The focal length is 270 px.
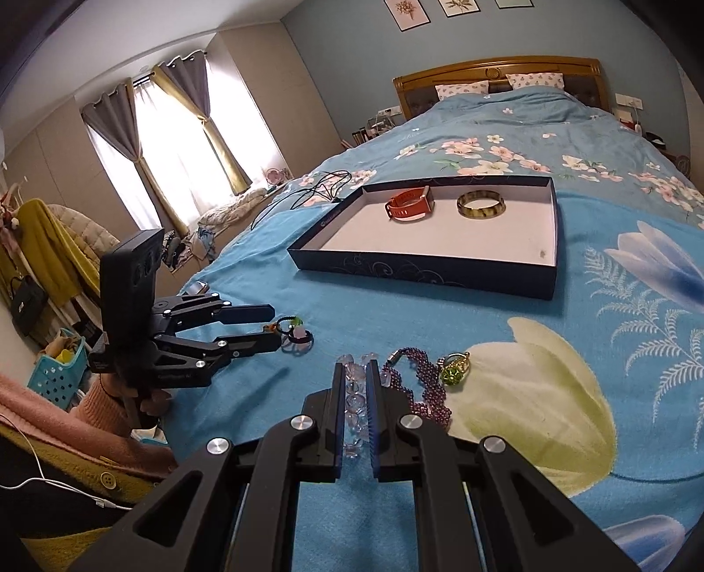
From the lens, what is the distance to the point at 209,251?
6.493 feet

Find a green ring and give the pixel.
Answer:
(456, 370)

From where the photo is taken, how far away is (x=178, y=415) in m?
0.23

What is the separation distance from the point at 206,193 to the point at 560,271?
2757mm

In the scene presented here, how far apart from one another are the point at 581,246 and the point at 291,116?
112.53 inches

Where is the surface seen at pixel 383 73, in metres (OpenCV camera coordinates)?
(0.281, -2.153, 1.820)

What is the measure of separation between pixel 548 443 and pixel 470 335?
0.312ft

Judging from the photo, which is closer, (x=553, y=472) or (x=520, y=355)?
(x=553, y=472)

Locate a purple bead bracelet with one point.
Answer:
(423,383)

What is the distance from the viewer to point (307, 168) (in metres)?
2.51

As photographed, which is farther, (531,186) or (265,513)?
(531,186)

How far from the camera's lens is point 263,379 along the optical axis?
0.23m

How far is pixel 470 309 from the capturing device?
0.20m

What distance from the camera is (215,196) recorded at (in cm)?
225.9

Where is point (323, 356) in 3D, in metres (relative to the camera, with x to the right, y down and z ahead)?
(-0.025, 0.043, 0.220)

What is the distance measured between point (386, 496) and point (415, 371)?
85mm

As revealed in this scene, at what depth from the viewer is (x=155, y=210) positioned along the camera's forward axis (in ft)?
5.89

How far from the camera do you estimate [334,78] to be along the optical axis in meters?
2.09

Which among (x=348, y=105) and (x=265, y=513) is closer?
(x=265, y=513)

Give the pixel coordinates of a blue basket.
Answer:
(57, 374)
